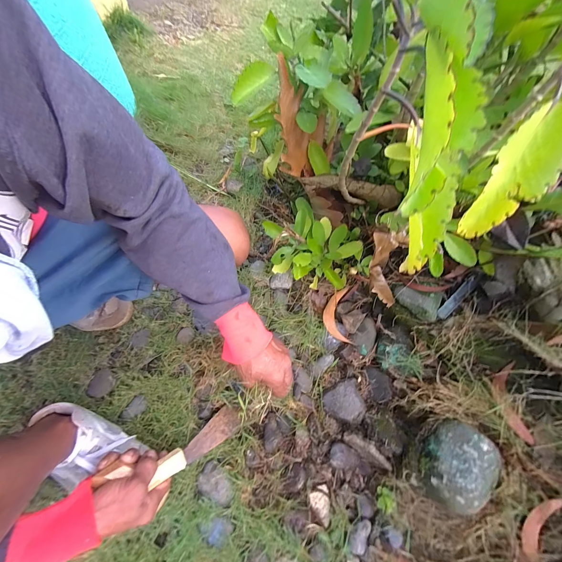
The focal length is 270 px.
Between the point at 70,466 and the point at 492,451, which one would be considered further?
the point at 70,466

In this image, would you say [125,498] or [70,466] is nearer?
[125,498]

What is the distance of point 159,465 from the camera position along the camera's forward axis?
1.259 ft

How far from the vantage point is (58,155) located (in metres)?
0.212

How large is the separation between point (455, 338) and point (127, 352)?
63.8cm

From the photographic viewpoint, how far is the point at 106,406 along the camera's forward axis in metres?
0.487

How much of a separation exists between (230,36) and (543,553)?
1932 mm

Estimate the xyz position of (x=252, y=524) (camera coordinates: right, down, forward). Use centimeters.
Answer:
(-4.5, 38.2, 41.7)

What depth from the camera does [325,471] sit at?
45.6cm

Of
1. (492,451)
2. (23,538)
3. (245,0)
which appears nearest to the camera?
(23,538)

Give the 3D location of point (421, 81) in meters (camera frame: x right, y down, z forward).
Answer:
(0.186, -0.264, 0.351)

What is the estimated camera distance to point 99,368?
533 millimetres

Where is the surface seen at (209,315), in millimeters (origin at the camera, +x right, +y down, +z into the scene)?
(-101, 48, 374)

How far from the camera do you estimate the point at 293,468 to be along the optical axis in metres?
0.469

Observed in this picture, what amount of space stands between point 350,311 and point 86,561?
1.992ft

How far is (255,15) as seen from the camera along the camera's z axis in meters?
1.401

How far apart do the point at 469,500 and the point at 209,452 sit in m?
0.384

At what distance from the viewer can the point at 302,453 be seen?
0.479m

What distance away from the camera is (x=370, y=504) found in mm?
431

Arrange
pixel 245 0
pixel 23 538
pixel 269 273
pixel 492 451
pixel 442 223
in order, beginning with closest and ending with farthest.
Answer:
pixel 442 223
pixel 23 538
pixel 492 451
pixel 269 273
pixel 245 0

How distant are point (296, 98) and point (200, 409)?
1.926 ft

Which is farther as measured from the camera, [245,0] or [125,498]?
[245,0]

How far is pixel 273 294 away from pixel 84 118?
1.444ft
